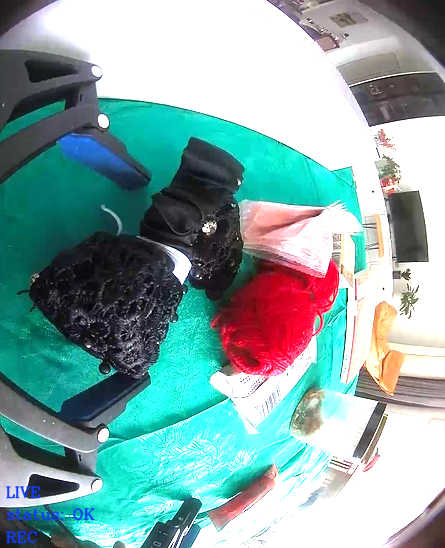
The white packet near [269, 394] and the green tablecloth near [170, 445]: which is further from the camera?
the white packet
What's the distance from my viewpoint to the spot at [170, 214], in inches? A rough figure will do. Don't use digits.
three inches
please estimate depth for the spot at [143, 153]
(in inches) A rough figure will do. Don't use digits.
four inches
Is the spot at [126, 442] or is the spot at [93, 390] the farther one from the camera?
the spot at [126, 442]
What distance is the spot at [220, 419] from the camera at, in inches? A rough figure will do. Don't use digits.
six inches
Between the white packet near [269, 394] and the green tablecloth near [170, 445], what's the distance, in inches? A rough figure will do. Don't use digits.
three inches
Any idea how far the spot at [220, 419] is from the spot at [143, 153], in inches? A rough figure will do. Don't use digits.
eight inches
